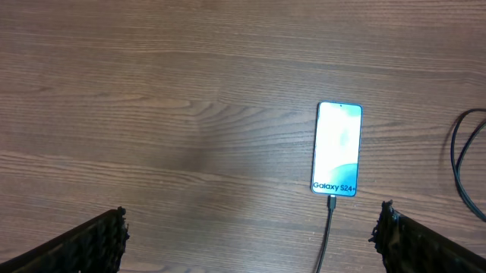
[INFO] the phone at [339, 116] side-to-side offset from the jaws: 16 cm right
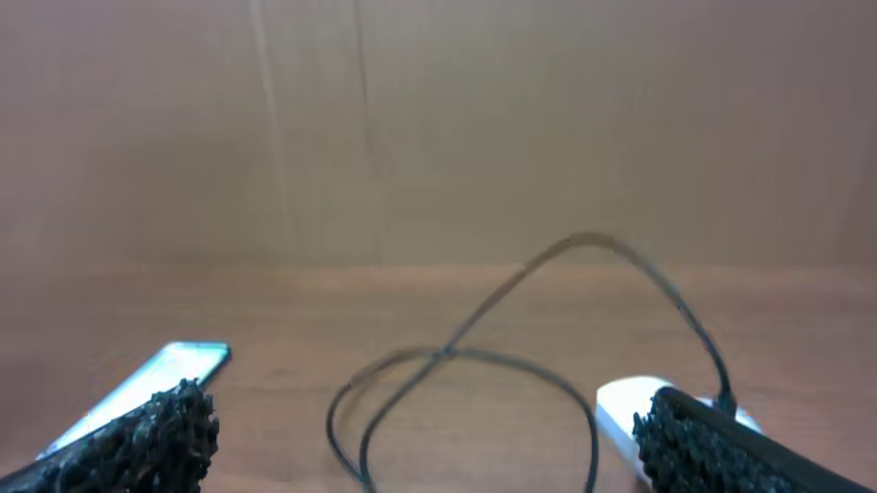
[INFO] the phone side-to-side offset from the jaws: 25 cm left
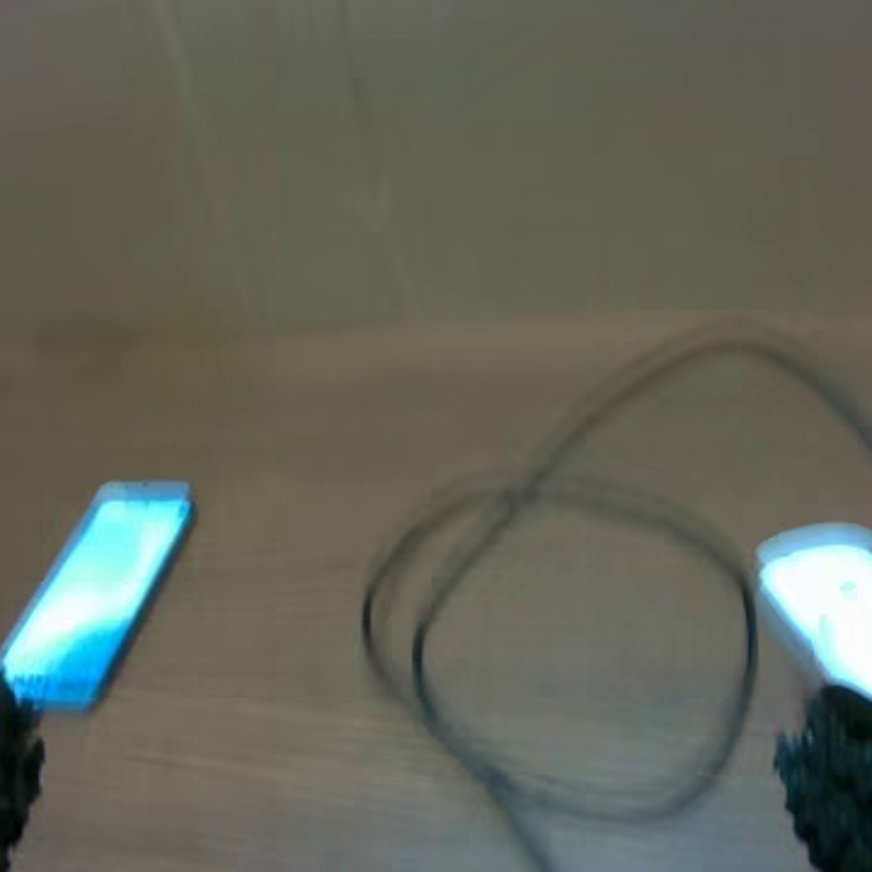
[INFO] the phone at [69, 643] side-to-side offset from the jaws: 21 cm left
